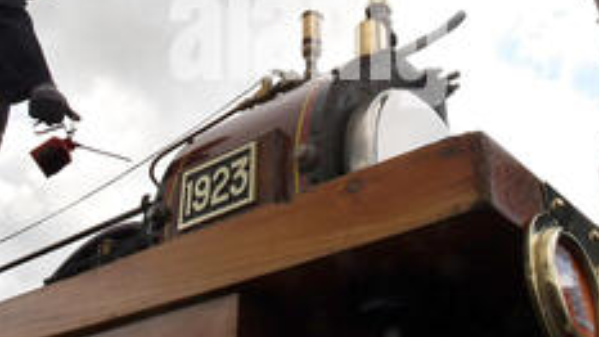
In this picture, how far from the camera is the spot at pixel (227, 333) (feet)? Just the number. 5.1
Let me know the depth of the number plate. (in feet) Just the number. 7.5
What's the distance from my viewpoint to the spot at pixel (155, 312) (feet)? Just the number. 5.5
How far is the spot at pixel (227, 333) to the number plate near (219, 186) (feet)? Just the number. 2.4
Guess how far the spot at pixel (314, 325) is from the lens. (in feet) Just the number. 5.4
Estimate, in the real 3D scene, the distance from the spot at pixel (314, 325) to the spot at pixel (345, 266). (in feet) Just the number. 0.7
